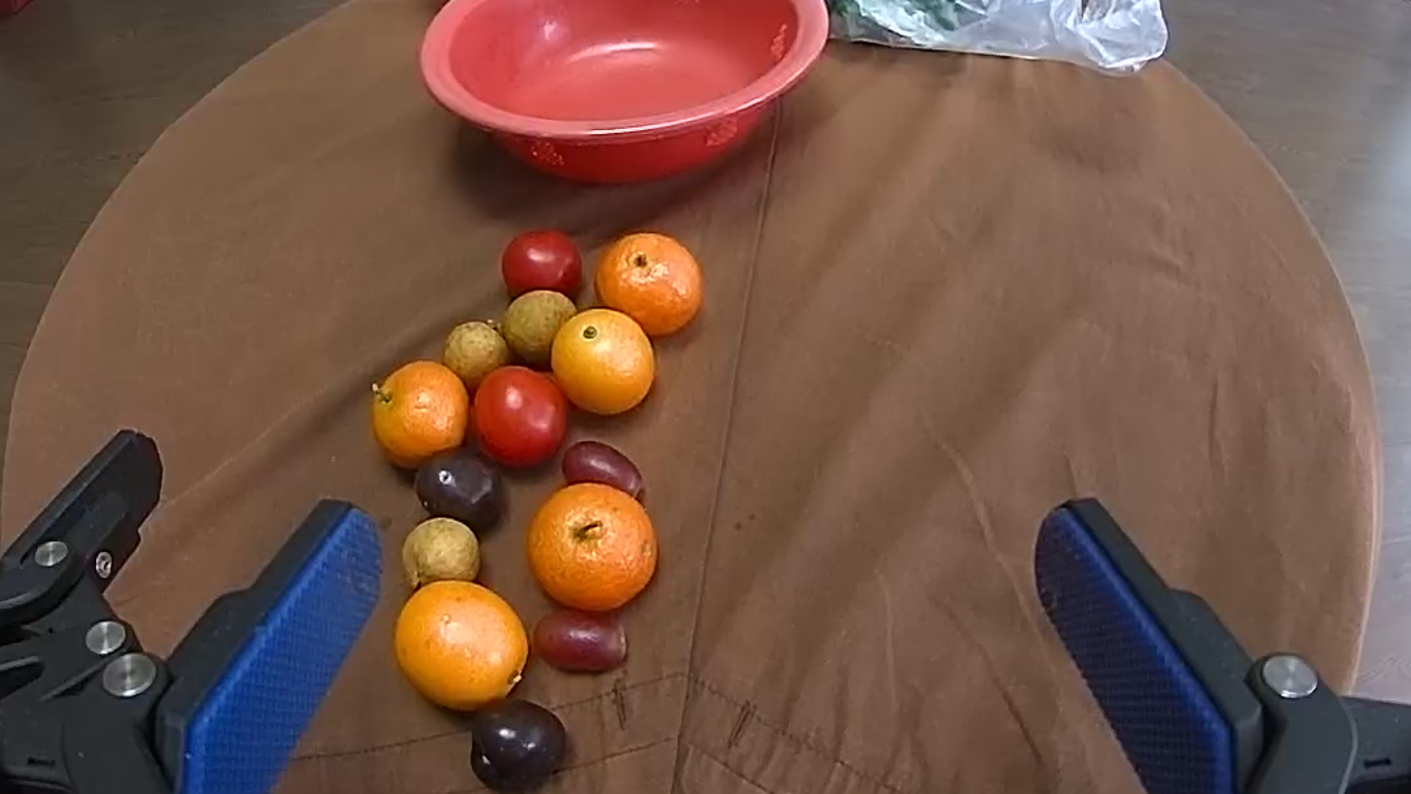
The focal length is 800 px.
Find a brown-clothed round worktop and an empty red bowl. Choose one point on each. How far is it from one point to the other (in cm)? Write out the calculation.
Brown-clothed round worktop: pixel (1030, 418), depth: about 27.3 cm
Empty red bowl: pixel (627, 54), depth: about 44.3 cm
Offset across the image: about 24.4 cm
Depth offset = 44.3 - 27.3 = 17.0 cm
Straight-line distance = sqrt(offset across the image^2 + depth offset^2) = sqrt(24.4^2 + 17.0^2) = 29.7 cm
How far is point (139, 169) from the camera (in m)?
0.410
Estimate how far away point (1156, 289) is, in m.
0.314
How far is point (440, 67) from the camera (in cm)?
35.0
